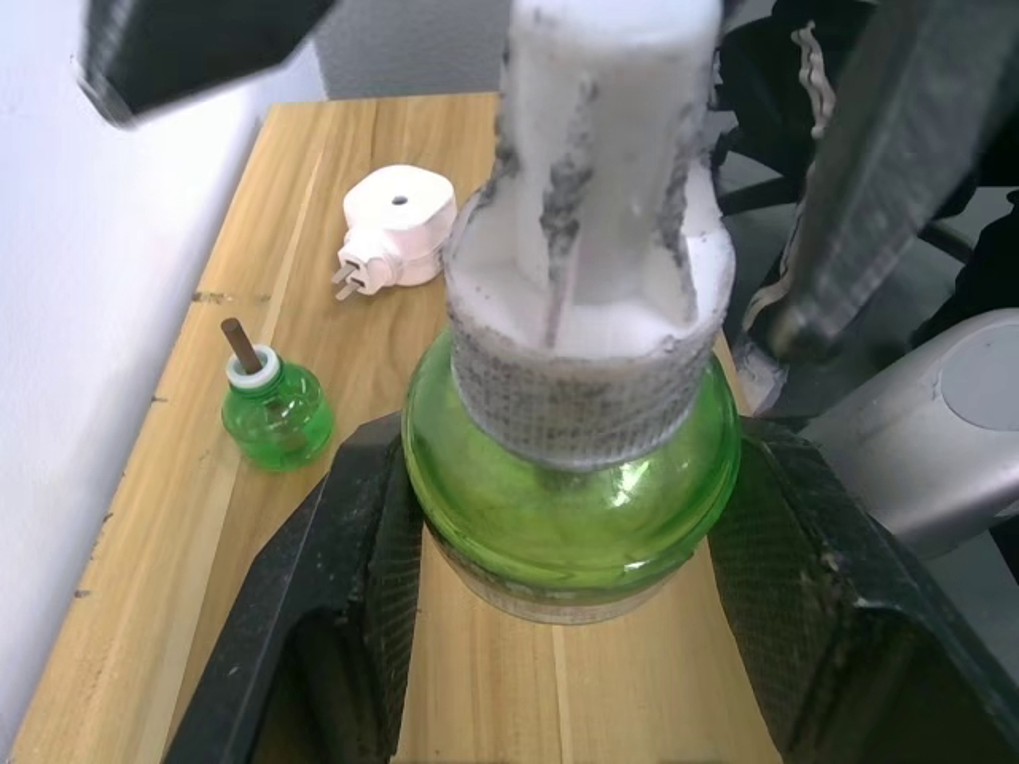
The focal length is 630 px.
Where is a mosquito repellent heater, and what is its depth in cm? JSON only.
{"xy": [395, 228], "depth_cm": 32.8}
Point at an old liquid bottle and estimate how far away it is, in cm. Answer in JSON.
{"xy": [279, 411], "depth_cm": 25.5}
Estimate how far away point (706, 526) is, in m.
0.07
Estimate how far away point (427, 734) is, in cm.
21.8
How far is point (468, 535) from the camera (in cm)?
6.8
